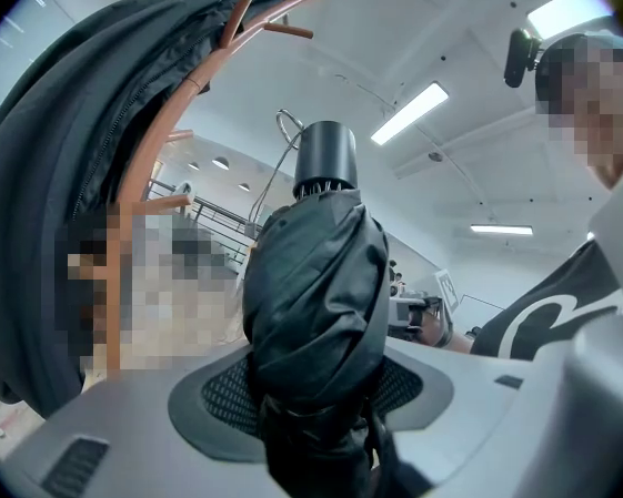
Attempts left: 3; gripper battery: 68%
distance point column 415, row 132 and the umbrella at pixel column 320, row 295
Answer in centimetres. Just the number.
330.9
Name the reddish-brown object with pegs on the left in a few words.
a wooden coat rack
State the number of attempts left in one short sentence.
There are 3 attempts left.
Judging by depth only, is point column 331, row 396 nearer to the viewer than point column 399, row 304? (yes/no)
yes
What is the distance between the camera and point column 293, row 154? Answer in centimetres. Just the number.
307.3
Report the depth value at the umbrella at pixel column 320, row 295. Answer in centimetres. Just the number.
7.6
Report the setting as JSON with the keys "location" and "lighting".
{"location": "indoor room with a white ceiling", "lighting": "bright ceiling lights"}
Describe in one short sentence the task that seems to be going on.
A folded black umbrella is being handled with a gripper next to a coat rack.
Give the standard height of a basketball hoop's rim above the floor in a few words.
10 feet (about 3.05 m)
